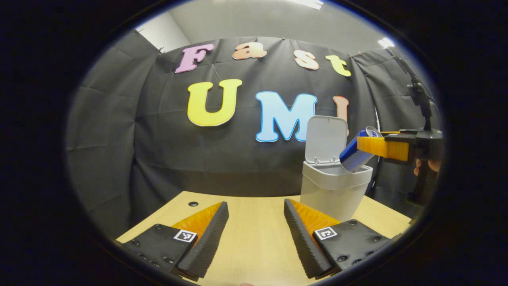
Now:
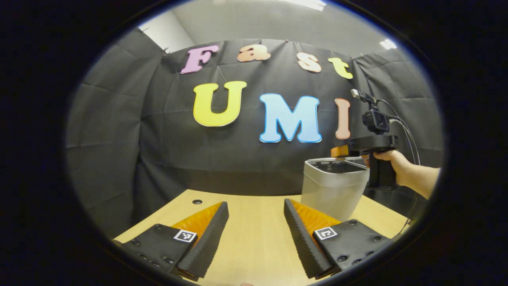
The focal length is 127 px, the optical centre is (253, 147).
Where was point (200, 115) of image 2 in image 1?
[194, 115]
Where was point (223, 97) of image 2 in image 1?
[218, 96]
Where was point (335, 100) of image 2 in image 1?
[334, 98]
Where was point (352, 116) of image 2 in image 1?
[351, 115]
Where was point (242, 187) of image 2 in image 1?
[239, 189]
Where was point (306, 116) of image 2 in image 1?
[303, 114]
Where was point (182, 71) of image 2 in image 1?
[177, 70]
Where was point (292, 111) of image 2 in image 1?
[289, 109]
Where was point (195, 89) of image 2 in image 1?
[189, 88]
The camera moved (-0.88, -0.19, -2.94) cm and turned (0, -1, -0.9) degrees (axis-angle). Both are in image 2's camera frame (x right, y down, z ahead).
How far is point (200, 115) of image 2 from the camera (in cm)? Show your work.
In image 1: (194, 115)
Lens distortion: too large to triangulate
Estimated depth ≈ 77.2 cm
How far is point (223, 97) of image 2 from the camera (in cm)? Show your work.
In image 1: (218, 96)
Lens distortion: too large to triangulate
Estimated depth ≈ 77.6 cm
